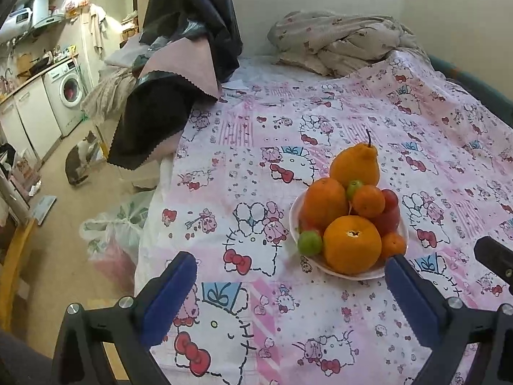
Judging by the image, how wide do you think the green fruit near [309, 243] is?

0.032 m.

please estimate depth for the white plate near [378, 271]

0.282 m.

If I'm looking through this camera, how far away is the green fruit near [309, 243]?

0.276 m.

